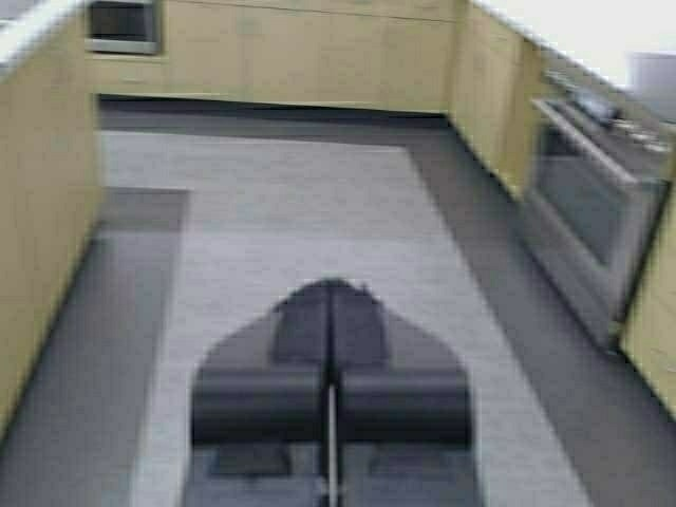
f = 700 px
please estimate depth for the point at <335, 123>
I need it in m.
4.00 meters
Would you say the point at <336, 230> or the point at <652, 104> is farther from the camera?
The point at <336, 230>
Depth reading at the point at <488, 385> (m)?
2.08 meters
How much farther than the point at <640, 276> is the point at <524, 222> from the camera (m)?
0.76 meters
